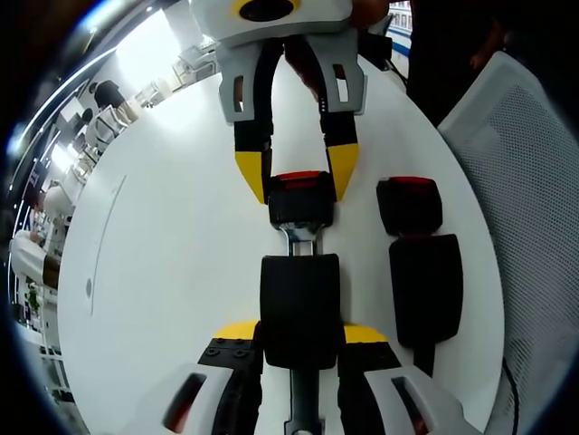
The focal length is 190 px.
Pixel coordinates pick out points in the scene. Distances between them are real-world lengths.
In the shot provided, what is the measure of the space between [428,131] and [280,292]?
0.909 ft

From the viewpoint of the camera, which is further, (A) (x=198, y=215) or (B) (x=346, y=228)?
(A) (x=198, y=215)

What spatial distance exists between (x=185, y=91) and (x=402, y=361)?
77.8cm

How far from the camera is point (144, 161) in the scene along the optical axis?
10.80 inches

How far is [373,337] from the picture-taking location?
0.08 metres

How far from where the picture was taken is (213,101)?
1.024 ft

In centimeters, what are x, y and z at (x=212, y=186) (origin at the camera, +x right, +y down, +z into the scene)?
(-10.2, -5.1, 20.7)

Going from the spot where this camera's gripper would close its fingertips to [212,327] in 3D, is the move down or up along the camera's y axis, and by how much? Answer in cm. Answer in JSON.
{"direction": "down", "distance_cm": 2.9}

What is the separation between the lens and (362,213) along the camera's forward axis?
167 mm

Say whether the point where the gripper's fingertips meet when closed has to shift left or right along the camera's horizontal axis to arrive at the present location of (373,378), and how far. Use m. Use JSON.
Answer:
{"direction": "right", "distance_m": 0.024}

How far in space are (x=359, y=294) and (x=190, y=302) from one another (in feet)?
0.51

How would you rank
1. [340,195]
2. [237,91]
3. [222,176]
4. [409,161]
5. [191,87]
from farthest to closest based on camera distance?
[191,87]
[222,176]
[409,161]
[340,195]
[237,91]

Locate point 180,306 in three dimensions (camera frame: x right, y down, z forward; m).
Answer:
(-0.118, 0.077, 0.155)

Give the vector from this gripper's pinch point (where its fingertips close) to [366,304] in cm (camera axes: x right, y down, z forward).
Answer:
(5.1, 0.1, 2.1)

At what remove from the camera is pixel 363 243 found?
15.7 cm

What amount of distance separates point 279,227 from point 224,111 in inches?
3.92

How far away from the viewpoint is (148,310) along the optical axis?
0.16 m

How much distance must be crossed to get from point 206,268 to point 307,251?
98mm

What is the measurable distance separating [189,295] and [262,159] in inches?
5.67

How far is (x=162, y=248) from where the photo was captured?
18.5 centimetres

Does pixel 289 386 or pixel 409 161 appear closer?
pixel 289 386

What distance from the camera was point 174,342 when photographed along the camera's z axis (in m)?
0.14

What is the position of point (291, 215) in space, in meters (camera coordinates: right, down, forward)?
(-0.005, -0.011, 0.149)

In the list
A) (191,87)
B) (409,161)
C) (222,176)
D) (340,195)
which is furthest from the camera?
(191,87)

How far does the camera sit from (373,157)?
191 millimetres

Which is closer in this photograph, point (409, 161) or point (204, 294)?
point (204, 294)

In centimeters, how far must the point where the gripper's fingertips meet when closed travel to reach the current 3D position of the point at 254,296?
5.4
